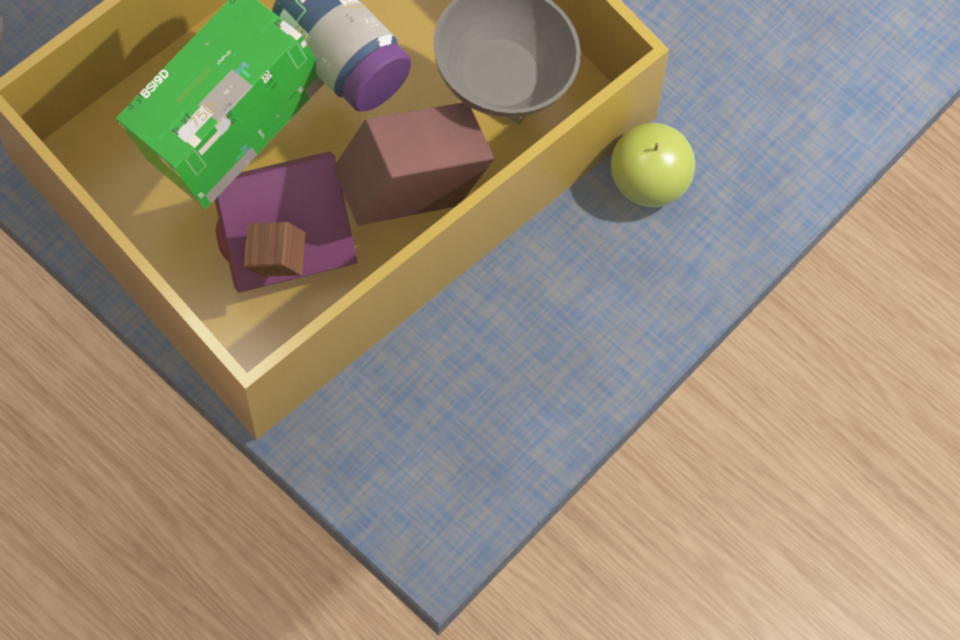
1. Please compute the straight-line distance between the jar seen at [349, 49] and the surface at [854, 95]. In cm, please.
41
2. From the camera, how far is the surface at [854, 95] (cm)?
206
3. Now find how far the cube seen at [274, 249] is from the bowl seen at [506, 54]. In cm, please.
23
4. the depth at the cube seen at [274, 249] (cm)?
192
